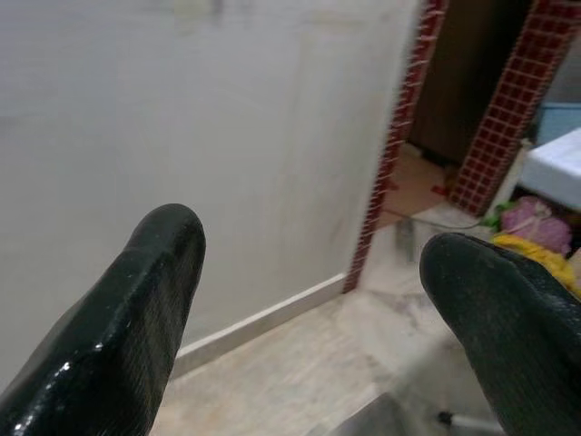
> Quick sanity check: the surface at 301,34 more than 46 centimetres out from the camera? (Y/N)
Y
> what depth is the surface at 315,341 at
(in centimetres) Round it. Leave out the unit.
109
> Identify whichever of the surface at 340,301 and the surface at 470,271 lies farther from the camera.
surface at 340,301
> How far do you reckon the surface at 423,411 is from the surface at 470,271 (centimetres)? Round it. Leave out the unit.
103
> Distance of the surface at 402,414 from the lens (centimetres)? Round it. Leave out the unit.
94
